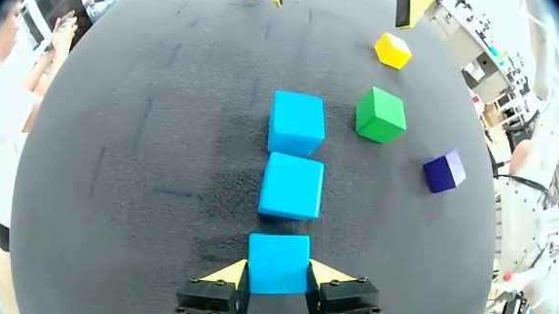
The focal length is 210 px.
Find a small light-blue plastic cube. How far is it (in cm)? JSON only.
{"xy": [279, 259], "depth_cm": 9.3}
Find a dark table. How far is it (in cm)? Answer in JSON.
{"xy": [151, 142], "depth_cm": 12.7}
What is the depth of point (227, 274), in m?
0.087
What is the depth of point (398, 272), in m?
0.134
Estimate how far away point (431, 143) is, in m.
0.171
